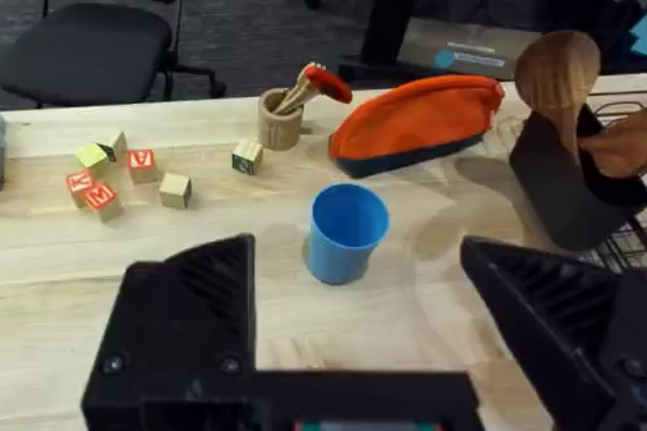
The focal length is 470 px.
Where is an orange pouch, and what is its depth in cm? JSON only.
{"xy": [412, 122], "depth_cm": 58.2}
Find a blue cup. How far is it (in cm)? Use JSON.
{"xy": [347, 232], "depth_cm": 52.0}
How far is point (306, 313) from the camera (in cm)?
50.0
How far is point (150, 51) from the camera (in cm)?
136.8
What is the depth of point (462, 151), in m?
0.636
